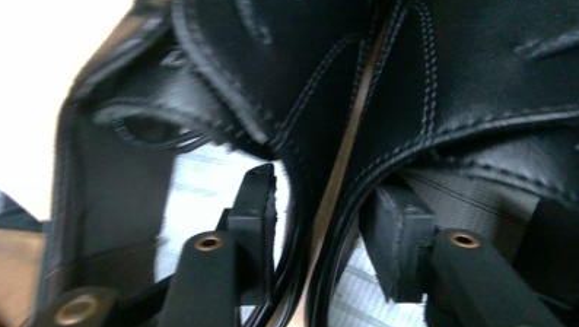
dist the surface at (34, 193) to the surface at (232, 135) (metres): 0.20
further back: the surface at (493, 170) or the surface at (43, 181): surface at (43, 181)
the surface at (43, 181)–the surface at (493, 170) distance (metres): 0.24
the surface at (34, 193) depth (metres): 0.20
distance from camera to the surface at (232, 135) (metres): 0.07
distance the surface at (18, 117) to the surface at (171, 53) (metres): 0.20
